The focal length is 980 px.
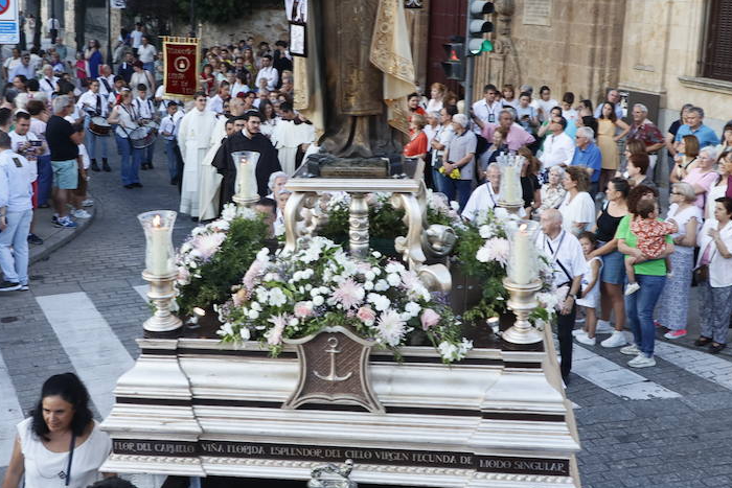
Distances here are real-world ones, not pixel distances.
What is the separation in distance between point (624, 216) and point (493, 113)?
7.72 metres

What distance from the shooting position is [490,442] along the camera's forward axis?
4756 millimetres

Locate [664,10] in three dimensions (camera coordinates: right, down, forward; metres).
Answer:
(5.62, -4.39, 18.17)

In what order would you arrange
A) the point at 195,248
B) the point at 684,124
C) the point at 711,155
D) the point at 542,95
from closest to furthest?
1. the point at 195,248
2. the point at 711,155
3. the point at 684,124
4. the point at 542,95

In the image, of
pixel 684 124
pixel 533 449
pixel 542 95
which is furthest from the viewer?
pixel 542 95

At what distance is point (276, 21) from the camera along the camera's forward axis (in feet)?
108

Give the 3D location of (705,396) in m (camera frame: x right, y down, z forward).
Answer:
(3.08, 1.37, 9.04)

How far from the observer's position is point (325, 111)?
6383 millimetres

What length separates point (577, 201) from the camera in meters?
10.3

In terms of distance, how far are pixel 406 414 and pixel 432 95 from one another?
14223mm

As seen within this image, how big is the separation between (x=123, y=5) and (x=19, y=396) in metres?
30.2

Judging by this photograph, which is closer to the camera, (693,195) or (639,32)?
(693,195)

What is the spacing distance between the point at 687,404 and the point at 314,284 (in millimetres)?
4989

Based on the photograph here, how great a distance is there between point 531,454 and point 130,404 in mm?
2010

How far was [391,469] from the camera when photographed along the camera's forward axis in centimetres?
490

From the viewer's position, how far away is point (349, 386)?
4.91 meters

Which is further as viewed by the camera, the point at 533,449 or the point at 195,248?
the point at 195,248

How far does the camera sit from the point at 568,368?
9144 mm

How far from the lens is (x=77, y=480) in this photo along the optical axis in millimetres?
4964

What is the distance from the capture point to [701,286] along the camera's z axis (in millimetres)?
11583

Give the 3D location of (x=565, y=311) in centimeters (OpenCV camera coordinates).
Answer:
(171, 57, 848)

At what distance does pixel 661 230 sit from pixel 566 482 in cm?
535

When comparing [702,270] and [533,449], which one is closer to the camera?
[533,449]
